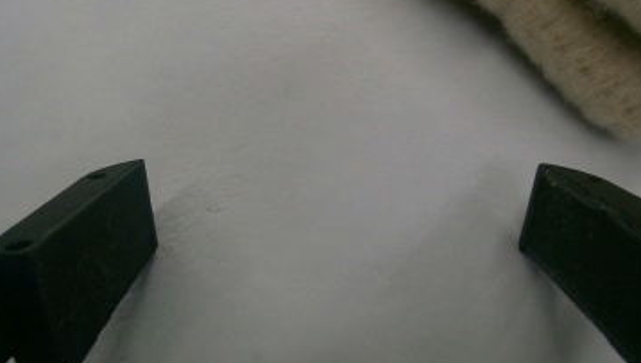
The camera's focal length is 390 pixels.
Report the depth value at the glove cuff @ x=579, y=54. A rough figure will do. The glove cuff @ x=579, y=54 sits about 0.11 m away.
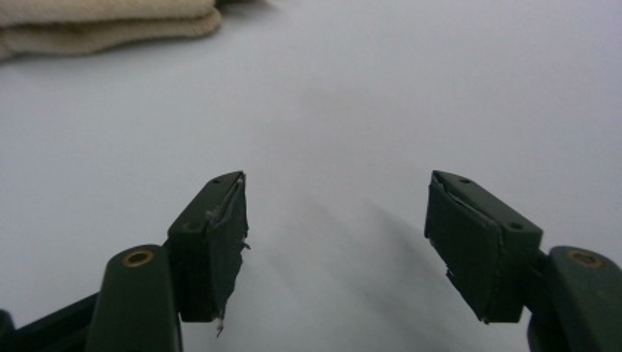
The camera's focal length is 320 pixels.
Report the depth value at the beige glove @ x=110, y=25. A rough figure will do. The beige glove @ x=110, y=25 sits about 0.20 m away.
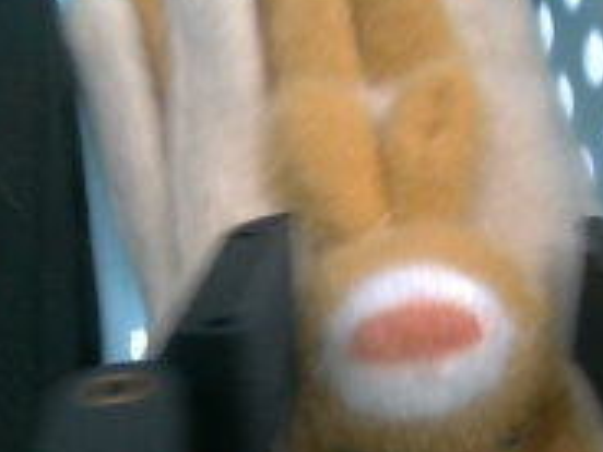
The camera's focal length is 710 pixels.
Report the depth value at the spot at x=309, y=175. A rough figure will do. The spot at x=309, y=175 sits about 0.11 m away.
